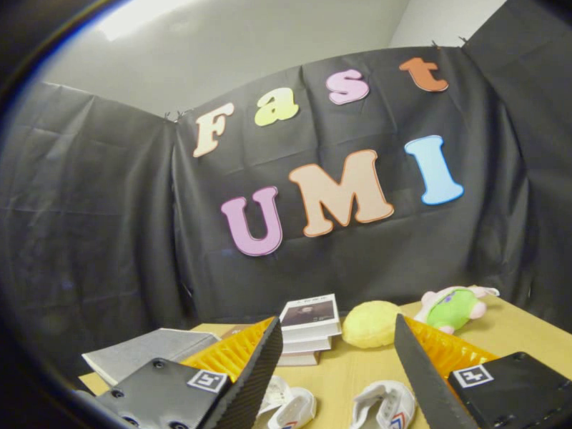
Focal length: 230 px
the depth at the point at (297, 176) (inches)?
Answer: approx. 39.4 inches
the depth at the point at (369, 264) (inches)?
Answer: approx. 33.7 inches
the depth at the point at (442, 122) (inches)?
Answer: approx. 30.0 inches
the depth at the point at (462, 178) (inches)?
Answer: approx. 28.0 inches
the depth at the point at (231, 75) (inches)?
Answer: approx. 50.2 inches
